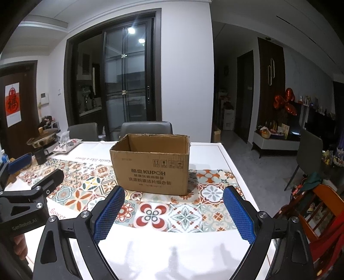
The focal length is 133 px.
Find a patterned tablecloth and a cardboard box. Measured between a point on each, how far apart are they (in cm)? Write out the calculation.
Patterned tablecloth: pixel (185, 212), depth ≈ 33.9 cm
Cardboard box: pixel (150, 168), depth ≈ 36.3 cm
Offset in the image plane ≈ 15.8 cm
Depth offset = 36.3 - 33.9 = 2.4 cm
Total distance = sqrt(offset in the image plane^2 + depth offset^2) = sqrt(15.8^2 + 2.4^2) = 16.0 cm
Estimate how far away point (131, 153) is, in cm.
34.9
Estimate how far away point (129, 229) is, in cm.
28.1
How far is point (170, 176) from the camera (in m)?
0.369
